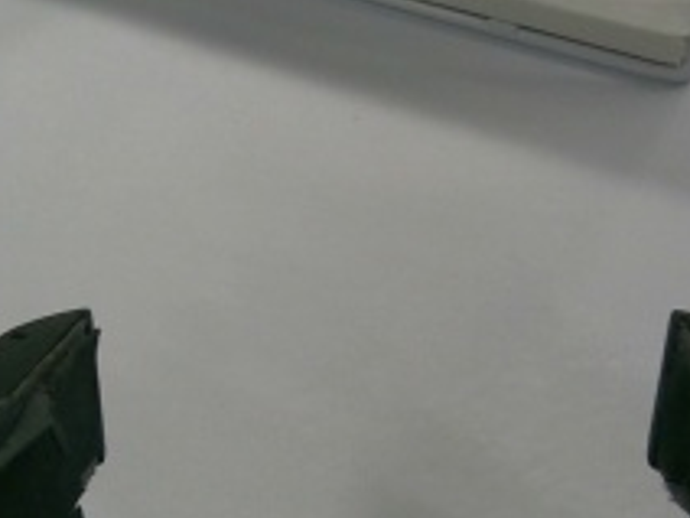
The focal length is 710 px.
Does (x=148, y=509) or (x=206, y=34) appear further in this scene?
(x=206, y=34)

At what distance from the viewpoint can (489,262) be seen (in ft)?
0.616

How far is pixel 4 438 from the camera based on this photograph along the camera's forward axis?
0.224 feet

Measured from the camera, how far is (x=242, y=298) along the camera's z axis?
186mm

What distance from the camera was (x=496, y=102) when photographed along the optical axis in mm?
224

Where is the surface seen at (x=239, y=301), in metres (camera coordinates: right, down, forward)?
(-0.028, 0.011, 0.186)

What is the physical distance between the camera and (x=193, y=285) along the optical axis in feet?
0.623

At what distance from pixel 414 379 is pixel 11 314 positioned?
0.361 feet

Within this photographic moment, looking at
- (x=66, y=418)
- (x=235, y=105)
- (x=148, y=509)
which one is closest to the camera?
(x=66, y=418)

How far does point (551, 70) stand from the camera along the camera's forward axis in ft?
0.758

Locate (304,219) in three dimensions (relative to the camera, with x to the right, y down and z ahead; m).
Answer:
(-0.012, -0.011, 0.201)

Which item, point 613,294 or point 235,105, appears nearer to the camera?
point 613,294

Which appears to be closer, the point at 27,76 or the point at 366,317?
the point at 366,317

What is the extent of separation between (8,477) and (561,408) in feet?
0.413

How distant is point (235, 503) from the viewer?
153 millimetres

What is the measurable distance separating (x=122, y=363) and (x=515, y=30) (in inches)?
6.32

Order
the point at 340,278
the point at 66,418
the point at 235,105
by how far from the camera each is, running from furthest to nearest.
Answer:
the point at 235,105
the point at 340,278
the point at 66,418

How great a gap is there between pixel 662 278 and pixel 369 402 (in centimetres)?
8.1

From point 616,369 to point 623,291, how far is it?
0.074ft

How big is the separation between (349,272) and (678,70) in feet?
0.390

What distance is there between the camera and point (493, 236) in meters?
0.193

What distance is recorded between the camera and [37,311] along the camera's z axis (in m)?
0.189

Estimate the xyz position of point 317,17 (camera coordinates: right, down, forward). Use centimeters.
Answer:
(-1.0, -8.5, 25.7)
